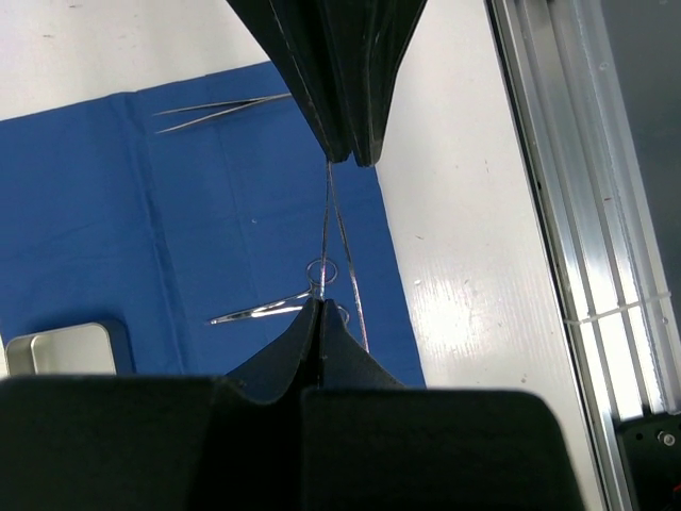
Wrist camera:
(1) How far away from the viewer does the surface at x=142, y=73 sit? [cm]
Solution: 37.6 cm.
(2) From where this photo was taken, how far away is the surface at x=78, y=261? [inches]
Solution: 14.6 in.
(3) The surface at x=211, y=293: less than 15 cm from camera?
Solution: No.
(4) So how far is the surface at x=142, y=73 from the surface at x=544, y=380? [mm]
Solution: 462 mm.
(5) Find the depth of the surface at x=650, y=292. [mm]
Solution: 380 mm.
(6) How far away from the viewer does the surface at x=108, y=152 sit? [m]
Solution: 0.373 m.
